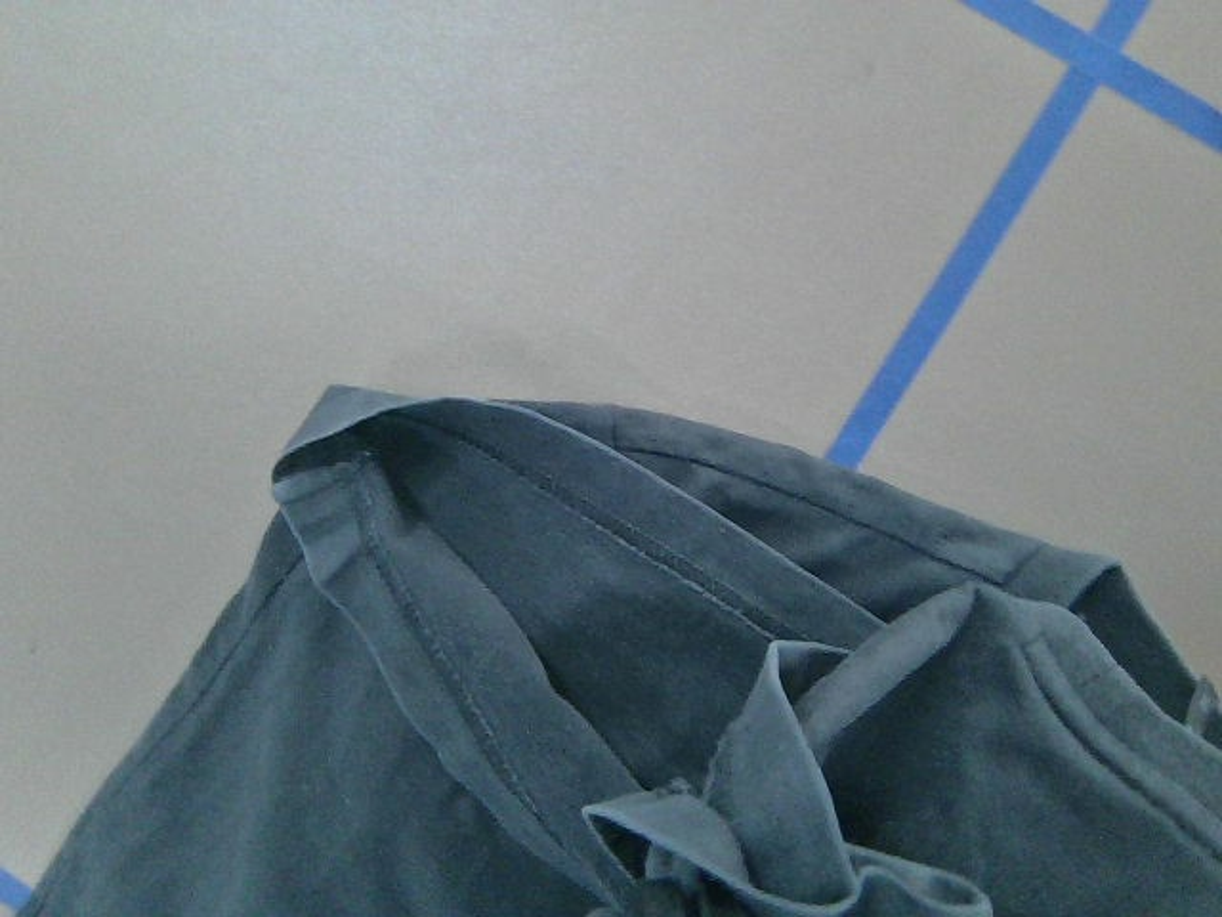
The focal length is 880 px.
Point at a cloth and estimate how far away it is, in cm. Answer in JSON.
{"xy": [545, 658], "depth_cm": 25.7}
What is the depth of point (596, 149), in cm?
26.5
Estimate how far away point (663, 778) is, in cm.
25.0
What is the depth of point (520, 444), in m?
0.256
